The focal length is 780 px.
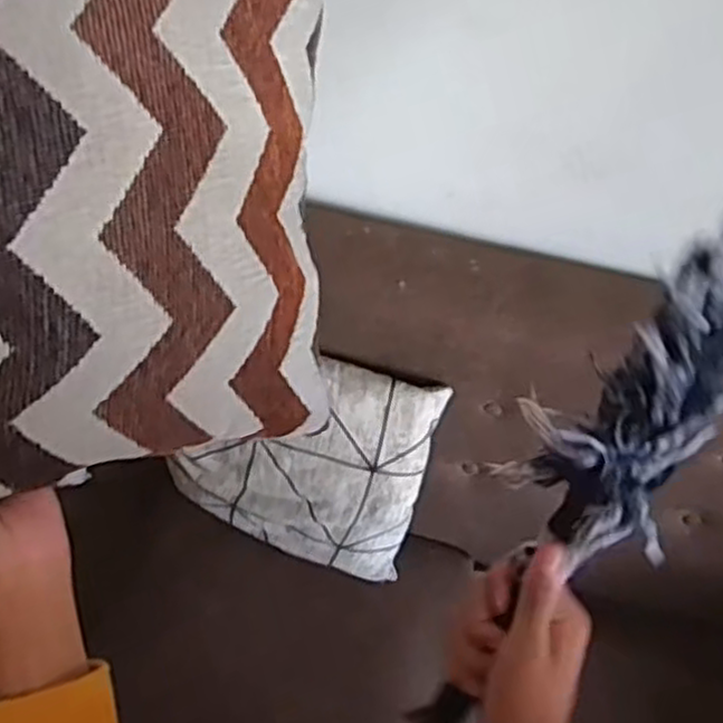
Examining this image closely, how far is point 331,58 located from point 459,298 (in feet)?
1.024

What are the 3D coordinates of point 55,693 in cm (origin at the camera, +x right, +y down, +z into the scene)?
(-13.9, 14.6, 38.0)

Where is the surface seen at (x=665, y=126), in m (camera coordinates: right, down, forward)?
(0.288, -0.226, 0.711)

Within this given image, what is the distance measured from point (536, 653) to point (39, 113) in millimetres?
376

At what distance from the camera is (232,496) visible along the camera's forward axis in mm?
1088

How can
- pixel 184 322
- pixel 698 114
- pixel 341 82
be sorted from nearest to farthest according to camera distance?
1. pixel 184 322
2. pixel 698 114
3. pixel 341 82

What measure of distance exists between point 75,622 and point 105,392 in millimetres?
115

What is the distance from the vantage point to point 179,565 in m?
1.122

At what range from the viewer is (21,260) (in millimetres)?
306

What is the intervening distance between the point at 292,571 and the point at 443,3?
759 millimetres

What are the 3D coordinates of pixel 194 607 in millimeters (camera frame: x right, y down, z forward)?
(-223, 318, 1102)

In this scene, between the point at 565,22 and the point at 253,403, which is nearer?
the point at 253,403

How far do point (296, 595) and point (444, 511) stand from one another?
9.24 inches

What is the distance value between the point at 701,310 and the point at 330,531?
2.392 feet

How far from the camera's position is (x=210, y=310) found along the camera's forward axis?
0.366m

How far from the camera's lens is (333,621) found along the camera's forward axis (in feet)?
3.573

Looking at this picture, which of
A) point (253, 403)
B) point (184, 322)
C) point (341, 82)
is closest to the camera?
point (184, 322)

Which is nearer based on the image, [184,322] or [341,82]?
[184,322]

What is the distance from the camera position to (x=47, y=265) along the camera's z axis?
31.1cm

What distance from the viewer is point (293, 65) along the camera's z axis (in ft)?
1.268

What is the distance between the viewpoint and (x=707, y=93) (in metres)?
0.669

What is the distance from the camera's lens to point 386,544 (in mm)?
1075

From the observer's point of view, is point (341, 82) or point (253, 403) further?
point (341, 82)
